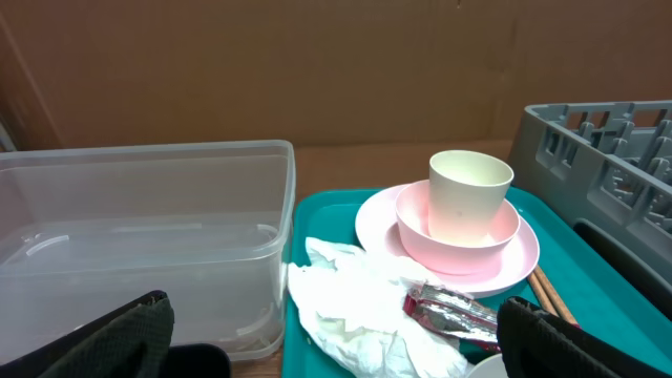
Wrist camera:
the napkin @ (x=349, y=290) distance from fingertips ... 202 millimeters
side shift to align with the white cup @ (x=469, y=174) ... 134 millimeters right
the white cup @ (x=469, y=174) forward separation from the gripper tips along the approach axis ... 245 millimeters
the pink bowl @ (x=448, y=258) forward distance from tips along the approach axis ... 175 millimeters
